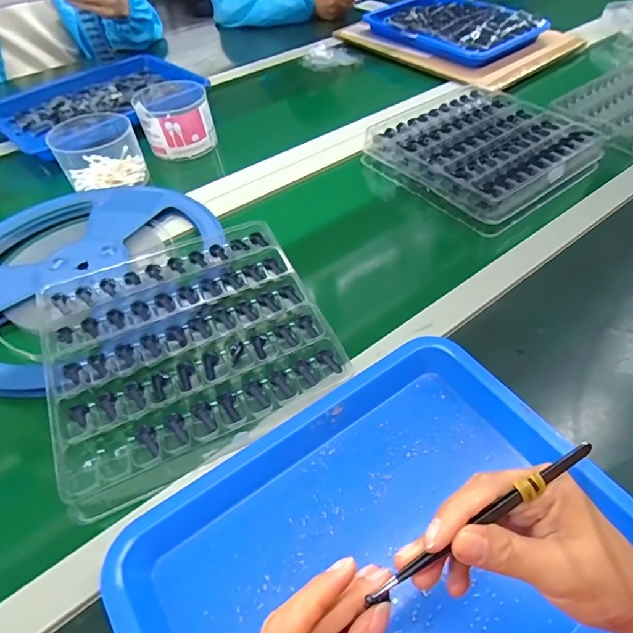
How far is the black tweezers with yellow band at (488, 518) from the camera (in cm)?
23.2
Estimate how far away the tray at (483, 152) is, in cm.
69.2
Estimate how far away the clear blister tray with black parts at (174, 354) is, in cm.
46.6
